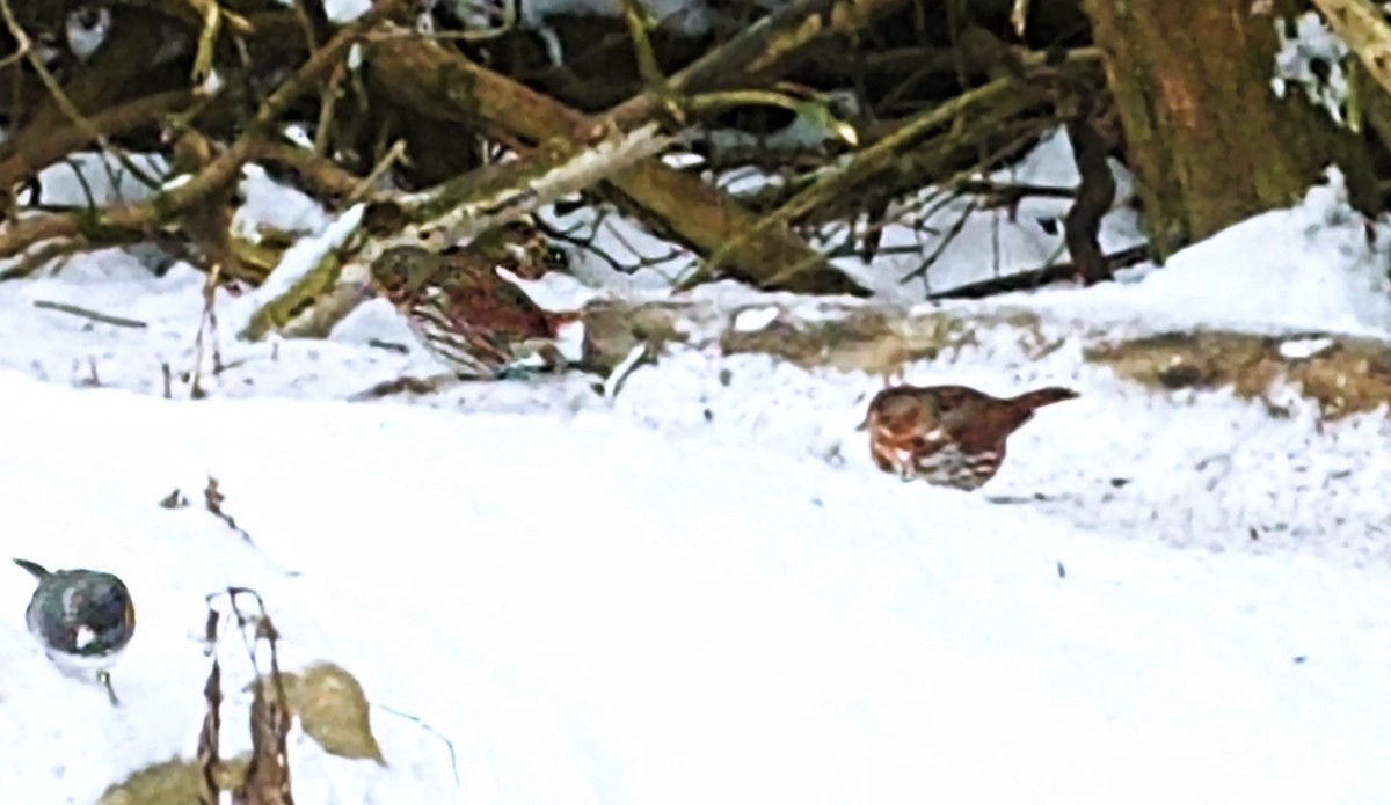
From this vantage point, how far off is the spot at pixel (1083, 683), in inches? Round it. Roughly 75 in.
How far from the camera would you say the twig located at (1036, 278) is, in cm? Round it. Roughly 307 cm.
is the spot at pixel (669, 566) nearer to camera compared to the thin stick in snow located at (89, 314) Yep.
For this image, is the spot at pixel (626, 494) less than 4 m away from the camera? Yep.
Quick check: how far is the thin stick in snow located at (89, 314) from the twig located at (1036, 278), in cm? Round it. Roughly 94 cm.
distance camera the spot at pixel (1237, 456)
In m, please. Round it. Roughly 2.18 m.
